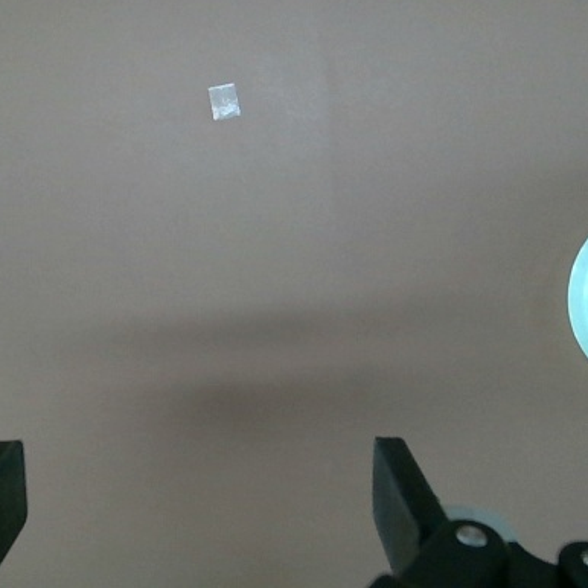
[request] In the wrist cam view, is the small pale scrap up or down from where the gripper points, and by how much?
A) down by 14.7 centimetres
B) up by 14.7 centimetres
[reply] B) up by 14.7 centimetres
